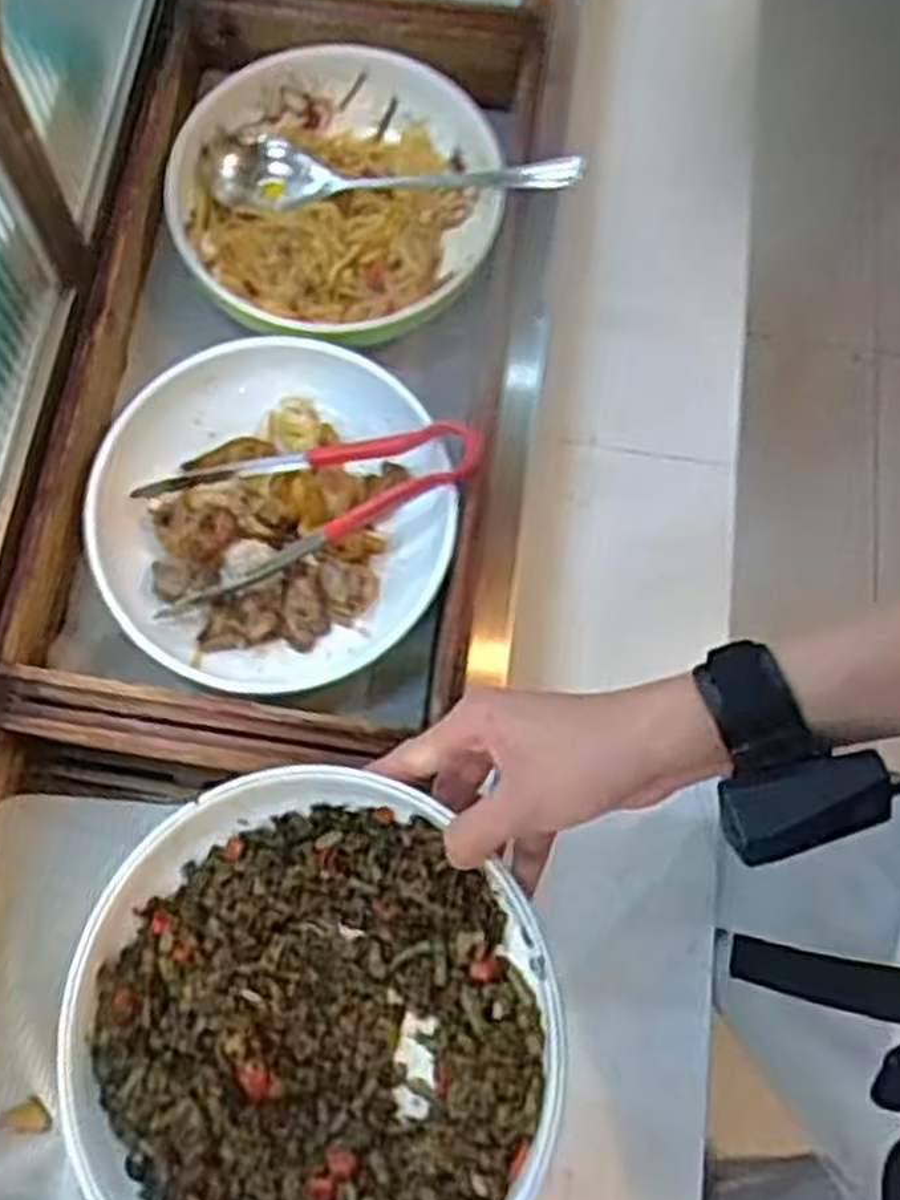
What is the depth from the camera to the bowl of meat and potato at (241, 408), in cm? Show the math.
Edge pixels: (83, 514), (459, 514)
Physical size parallel to the image plane ≈ 25.7 cm
Apparent size = 459 − 83 = 376 px
Focal length ≈ 1040 px
Distance = focal length × physical size ÷ apparent size = 1040 × 25.7 ÷ 376 = 71.1 cm
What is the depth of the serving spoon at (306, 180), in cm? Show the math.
Edge pixels: (204, 170), (583, 170)
Physical size parallel to the image plane ≈ 28.3 cm
Apparent size = 583 − 204 = 379 px
Distance = focal length × physical size ÷ apparent size = 1040 × 28.3 ÷ 379 = 77.7 cm
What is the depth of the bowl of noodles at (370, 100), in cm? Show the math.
Edge pixels: (163, 194), (506, 197)
Physical size parallel to the image plane ≈ 26.0 cm
Apparent size = √((506 − 163)² + (197 − 194)²) = 343 px
Distance = focal length × physical size ÷ apparent size = 1040 × 26.0 ÷ 343 = 78.8 cm
